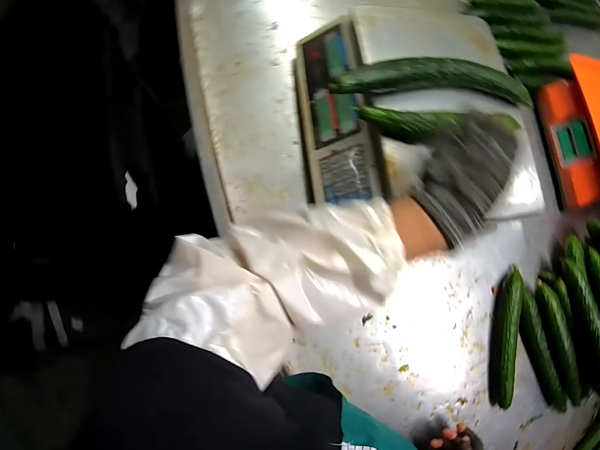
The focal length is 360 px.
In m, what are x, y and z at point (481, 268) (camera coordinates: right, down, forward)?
(0.274, 0.068, 0.500)

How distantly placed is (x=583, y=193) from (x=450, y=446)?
1.517 feet

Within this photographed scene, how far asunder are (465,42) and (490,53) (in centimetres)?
4.3

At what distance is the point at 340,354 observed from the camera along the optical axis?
1.533ft

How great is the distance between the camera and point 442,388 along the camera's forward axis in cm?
46.5

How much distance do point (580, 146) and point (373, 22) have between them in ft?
1.356

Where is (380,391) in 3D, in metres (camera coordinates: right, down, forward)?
(0.105, 0.235, 0.459)

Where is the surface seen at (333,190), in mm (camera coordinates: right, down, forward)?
(43, -45, 459)

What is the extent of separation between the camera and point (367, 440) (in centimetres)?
24.8

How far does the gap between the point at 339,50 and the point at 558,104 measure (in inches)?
15.98

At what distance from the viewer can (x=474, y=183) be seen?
0.259 metres

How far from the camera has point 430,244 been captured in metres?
0.271

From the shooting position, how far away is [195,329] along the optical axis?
0.743 ft

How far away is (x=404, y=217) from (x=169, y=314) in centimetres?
19.3

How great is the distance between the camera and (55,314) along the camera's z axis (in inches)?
50.95

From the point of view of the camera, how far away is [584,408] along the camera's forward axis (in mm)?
456

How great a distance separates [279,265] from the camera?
0.876ft
